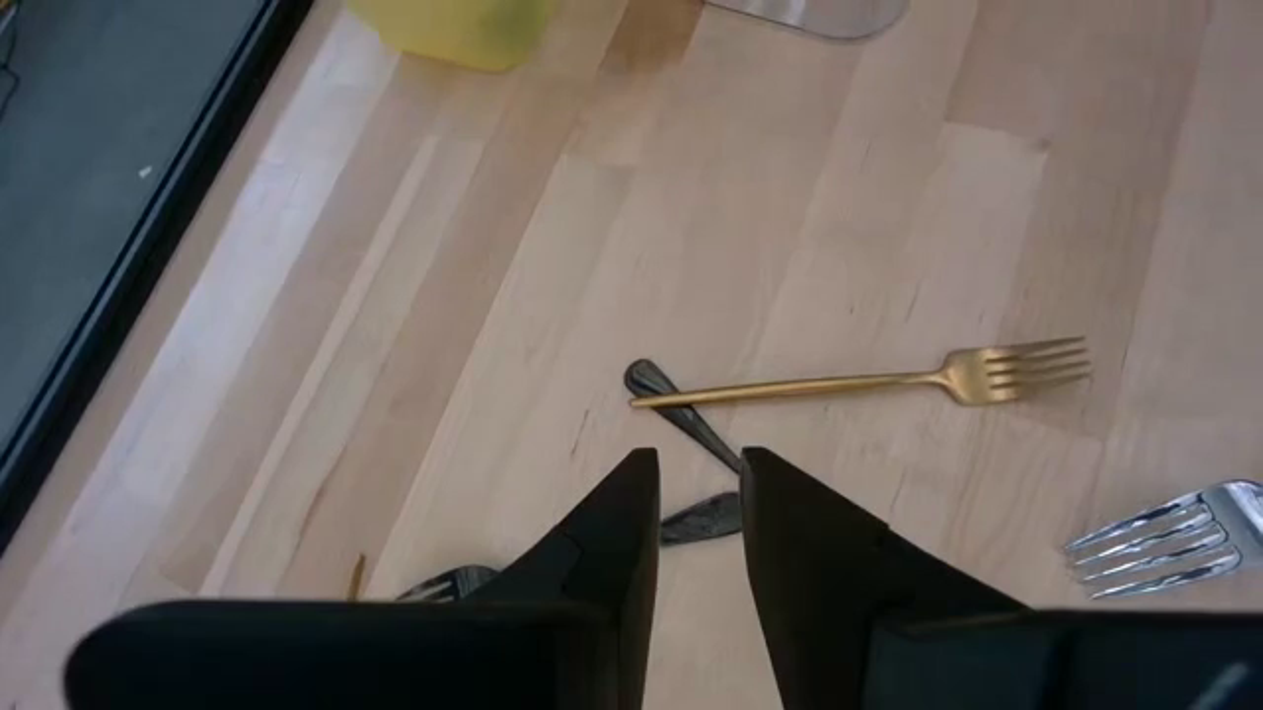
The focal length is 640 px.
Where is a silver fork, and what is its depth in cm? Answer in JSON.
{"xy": [1208, 525], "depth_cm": 21.3}
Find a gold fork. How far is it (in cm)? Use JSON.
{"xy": [989, 375], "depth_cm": 26.5}
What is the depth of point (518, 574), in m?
0.063
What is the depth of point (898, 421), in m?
0.271
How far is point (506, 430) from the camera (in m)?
0.317
